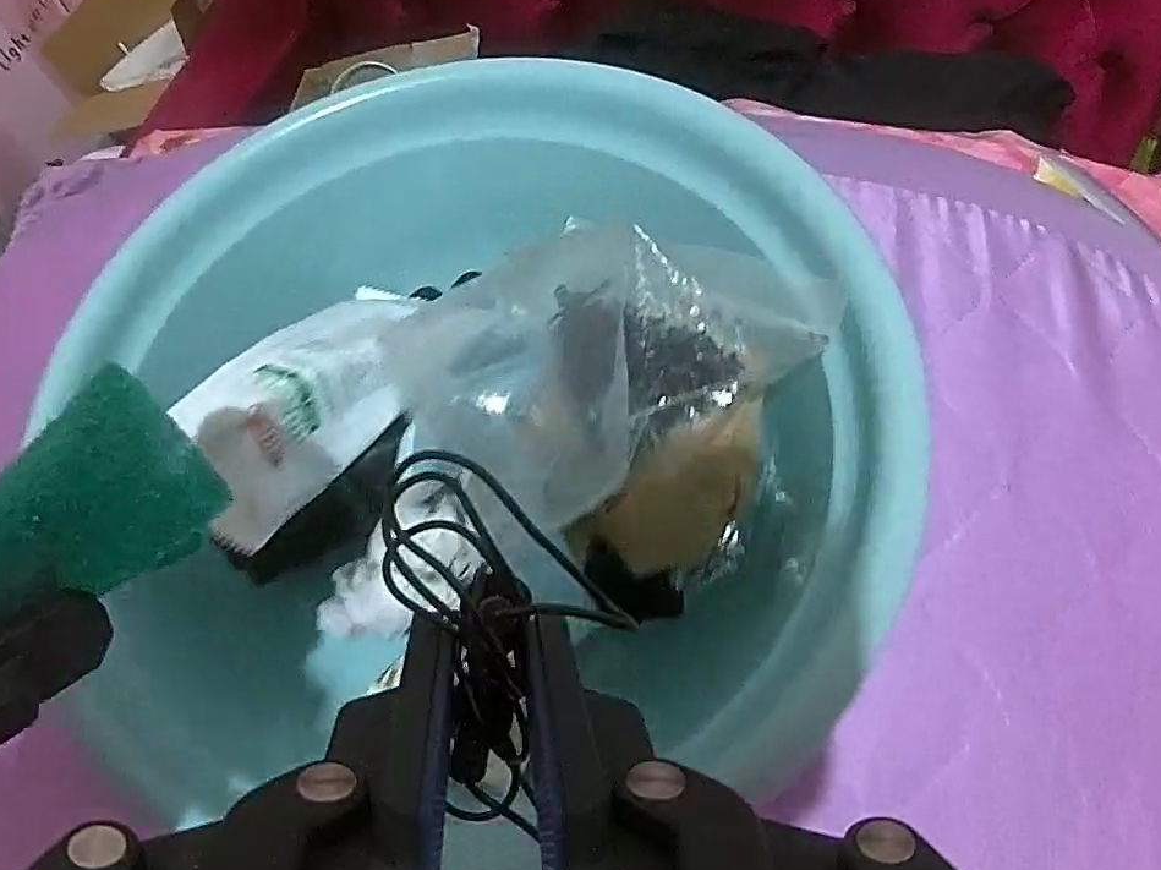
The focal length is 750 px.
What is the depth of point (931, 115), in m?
0.61
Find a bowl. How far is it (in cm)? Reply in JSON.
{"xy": [410, 180], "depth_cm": 27.7}
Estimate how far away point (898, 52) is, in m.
0.66
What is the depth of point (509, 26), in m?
0.84
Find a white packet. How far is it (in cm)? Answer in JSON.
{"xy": [280, 417], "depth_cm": 20.5}
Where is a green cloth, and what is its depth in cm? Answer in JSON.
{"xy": [110, 496], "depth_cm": 12.9}
